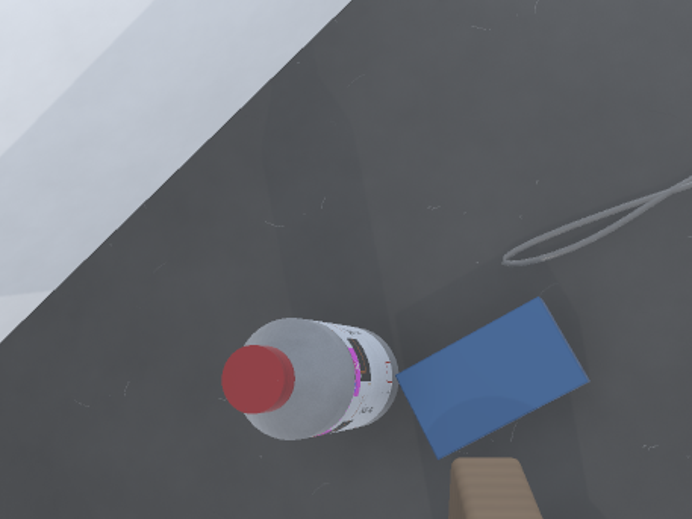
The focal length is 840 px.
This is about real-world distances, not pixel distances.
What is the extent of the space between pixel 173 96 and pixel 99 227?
0.739 feet

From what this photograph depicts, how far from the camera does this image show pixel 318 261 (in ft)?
1.70

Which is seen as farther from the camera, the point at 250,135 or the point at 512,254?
the point at 250,135

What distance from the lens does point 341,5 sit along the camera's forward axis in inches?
40.99

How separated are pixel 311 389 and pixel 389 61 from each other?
0.757 ft

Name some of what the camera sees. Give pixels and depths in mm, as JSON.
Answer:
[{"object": "box", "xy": [491, 377], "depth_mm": 450}, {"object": "bottle", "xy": [311, 379], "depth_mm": 387}]

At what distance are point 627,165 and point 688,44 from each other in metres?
0.08

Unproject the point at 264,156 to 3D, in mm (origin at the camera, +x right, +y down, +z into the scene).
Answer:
(-53, -67, 539)

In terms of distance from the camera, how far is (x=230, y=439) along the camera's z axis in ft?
1.71

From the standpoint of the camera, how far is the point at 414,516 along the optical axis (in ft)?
1.57

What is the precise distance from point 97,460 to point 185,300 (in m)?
0.12

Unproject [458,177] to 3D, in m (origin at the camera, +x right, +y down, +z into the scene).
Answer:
(0.067, -0.049, 0.496)

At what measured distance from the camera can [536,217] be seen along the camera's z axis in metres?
0.48

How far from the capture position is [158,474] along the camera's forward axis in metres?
0.53

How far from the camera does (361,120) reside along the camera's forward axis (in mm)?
520

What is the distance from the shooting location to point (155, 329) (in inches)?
21.59
